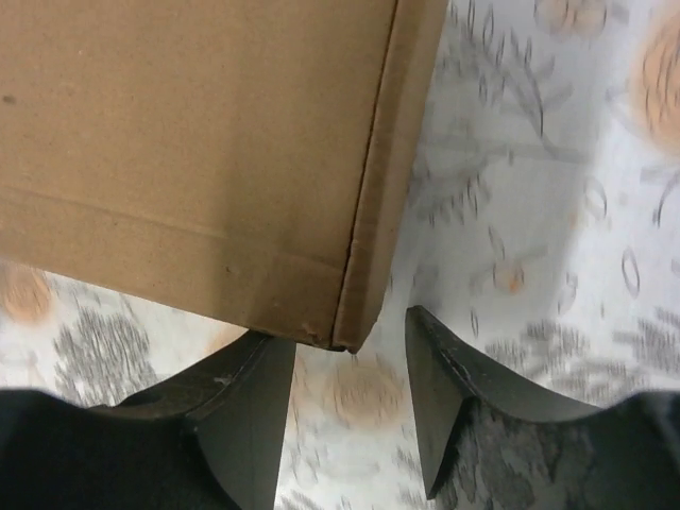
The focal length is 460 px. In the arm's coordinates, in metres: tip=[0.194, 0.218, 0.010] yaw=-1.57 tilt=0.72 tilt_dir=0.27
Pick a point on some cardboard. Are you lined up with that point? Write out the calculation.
Cardboard: at (155, 146)
Spot straight below the gripper: (356, 309)
Gap right in the image: about -0.037 m
Gap up in the image: about 0.053 m
Image right, in the arm's axes = (cos(yaw), sin(yaw)) = (cos(-1.57), sin(-1.57)) = (0.001, -1.000)
Image up, in the arm's axes = (-sin(yaw), cos(yaw)) = (1.000, 0.001)
Move = gap right * image right + gap up * image up = -0.037 * (0.001, -1.000) + 0.053 * (1.000, 0.001) = (0.053, 0.037) m
Target = tip + move = (0.194, 0.218) + (0.053, 0.037) = (0.247, 0.255) m
Length of the move = sqrt(0.053^2 + 0.037^2) = 0.065 m
Lined up (within 0.02 m)? 0.065 >= 0.02, so no
